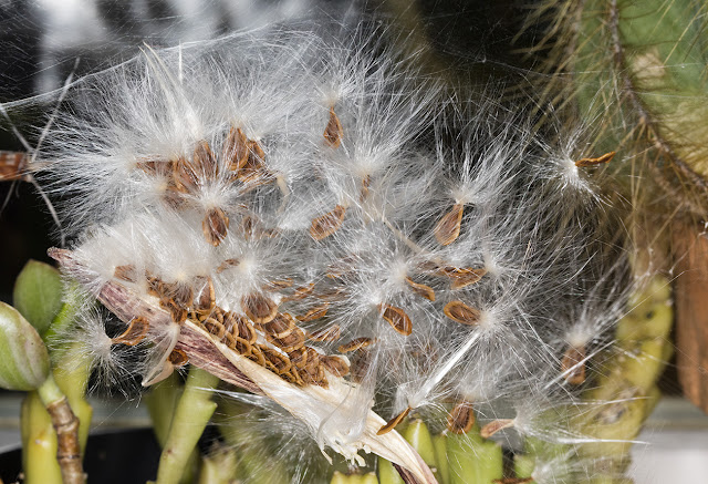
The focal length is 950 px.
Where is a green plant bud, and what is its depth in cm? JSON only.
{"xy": [38, 294], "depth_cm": 15.9}
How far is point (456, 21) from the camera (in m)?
0.158
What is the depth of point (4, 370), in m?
0.148
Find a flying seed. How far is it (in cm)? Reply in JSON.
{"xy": [461, 275], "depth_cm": 15.2}
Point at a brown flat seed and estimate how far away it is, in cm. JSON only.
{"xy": [236, 148], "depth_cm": 14.8}
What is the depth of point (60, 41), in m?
0.158
